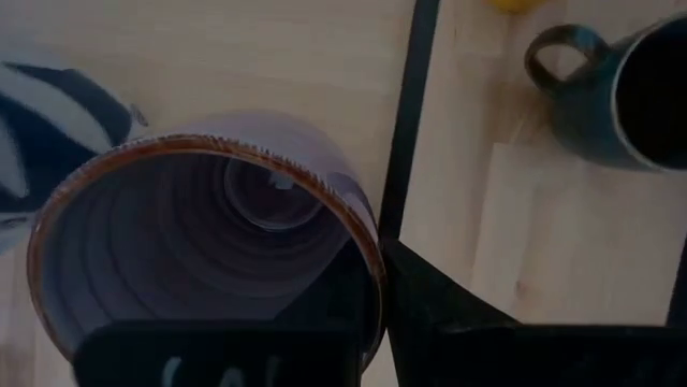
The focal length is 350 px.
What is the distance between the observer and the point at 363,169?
0.690ft

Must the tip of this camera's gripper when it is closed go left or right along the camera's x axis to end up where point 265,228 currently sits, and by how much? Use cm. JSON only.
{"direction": "left", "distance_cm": 4.7}

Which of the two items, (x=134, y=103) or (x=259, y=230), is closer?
(x=259, y=230)

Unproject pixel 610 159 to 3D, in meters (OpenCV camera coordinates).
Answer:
(0.206, -0.029, 0.268)

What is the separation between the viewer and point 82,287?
10.5cm

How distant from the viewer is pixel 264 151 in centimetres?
8.0

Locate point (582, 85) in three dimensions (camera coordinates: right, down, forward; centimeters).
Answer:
(17.8, -8.3, 25.8)

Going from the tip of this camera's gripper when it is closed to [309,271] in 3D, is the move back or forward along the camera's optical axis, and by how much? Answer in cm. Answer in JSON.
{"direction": "forward", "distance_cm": 3.5}

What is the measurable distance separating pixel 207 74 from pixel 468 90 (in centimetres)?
24.8

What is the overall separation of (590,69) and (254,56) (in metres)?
0.24

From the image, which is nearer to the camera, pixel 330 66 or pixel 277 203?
pixel 277 203

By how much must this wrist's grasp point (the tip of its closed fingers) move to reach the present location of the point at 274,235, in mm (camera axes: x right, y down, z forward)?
(-43, -1, 49)

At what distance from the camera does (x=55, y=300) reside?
0.10 meters

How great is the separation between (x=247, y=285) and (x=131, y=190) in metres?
0.06

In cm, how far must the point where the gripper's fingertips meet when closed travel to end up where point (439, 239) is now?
26.3

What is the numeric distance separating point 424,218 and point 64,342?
305 millimetres

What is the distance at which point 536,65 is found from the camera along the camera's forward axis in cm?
28.9

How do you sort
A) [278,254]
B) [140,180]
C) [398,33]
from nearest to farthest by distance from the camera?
[140,180] → [278,254] → [398,33]

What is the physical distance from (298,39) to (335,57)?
0.080 ft

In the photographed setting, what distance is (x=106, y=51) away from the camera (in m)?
0.21

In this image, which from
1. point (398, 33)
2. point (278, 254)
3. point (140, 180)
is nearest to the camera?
point (140, 180)

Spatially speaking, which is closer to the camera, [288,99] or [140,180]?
[140,180]

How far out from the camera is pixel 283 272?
146 mm

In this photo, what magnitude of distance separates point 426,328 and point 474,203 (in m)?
0.32

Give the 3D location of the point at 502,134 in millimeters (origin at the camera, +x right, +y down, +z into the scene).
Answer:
(158, -62, 349)

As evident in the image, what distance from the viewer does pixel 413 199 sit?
0.35 metres

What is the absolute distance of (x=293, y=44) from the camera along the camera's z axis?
207mm
